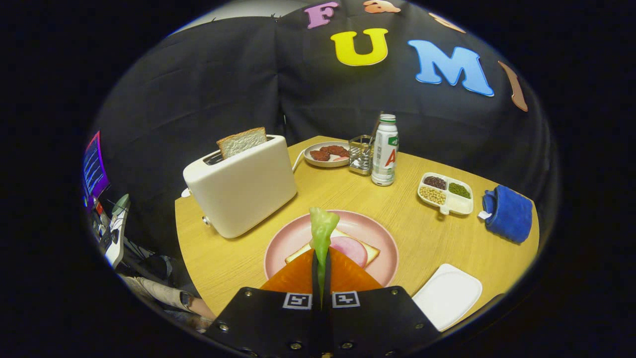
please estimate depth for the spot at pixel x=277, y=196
350 millimetres
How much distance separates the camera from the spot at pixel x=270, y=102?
942 millimetres
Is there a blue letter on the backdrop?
Yes, there is a blue letter M on the black backdrop.
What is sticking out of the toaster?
A slice of bread.
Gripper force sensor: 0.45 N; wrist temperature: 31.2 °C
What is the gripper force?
0.45 N
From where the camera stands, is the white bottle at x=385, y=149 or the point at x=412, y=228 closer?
the point at x=412, y=228
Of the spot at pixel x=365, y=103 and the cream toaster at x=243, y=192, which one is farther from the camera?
the spot at pixel x=365, y=103
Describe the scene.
A gripper with orange fingers holds a piece of green lettuce over a pink plate with bread and a pink round slice on it. Around it on the wooden table are a toaster, a bottle, a divided dish of small foods, a white dish and a blue cloth item. Behind the table is a black backdrop with colorful letters.
